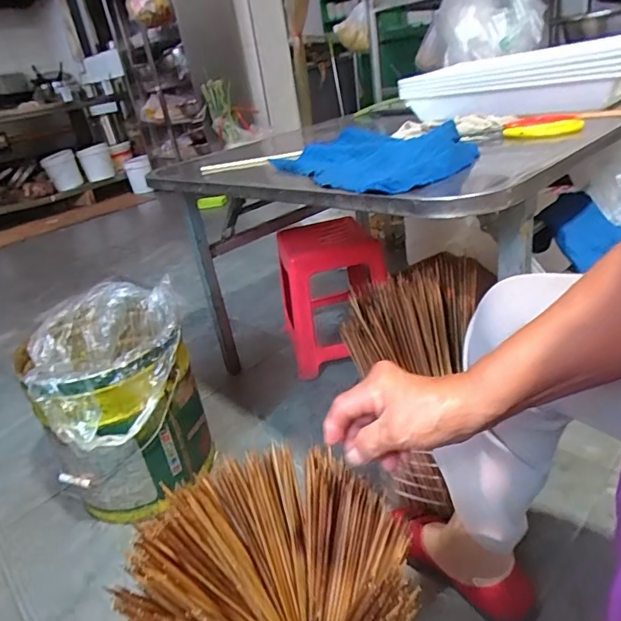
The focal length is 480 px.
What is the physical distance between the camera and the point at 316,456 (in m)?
0.502

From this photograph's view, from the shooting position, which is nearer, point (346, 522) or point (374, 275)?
point (346, 522)

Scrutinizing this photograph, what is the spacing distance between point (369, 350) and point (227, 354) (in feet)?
2.137

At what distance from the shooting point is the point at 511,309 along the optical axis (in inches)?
21.11

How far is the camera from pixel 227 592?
0.480m

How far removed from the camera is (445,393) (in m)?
0.351

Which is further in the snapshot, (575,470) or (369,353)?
(575,470)

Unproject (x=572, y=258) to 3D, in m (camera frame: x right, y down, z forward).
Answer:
(0.396, -0.079, 0.737)

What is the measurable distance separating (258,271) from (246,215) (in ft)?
2.582

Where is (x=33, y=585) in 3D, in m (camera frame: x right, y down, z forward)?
(-0.454, 0.448, 0.791)

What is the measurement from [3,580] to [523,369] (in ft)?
2.975

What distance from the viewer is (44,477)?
1011 mm

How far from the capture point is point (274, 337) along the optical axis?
54.96 inches

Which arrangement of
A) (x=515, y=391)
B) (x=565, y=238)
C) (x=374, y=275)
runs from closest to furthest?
(x=515, y=391) < (x=565, y=238) < (x=374, y=275)

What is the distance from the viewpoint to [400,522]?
43.8cm

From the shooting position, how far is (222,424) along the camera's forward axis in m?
1.102

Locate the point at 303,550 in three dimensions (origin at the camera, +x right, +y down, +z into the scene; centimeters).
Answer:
(-0.8, 25.0, 51.1)

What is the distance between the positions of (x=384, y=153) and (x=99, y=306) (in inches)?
25.21

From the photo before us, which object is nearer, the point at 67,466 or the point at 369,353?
the point at 369,353

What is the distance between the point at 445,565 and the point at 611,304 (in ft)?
1.540

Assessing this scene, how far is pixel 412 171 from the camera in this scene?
0.562 meters

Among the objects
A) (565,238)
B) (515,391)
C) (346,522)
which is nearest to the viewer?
(515,391)

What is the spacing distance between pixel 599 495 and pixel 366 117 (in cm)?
99.1
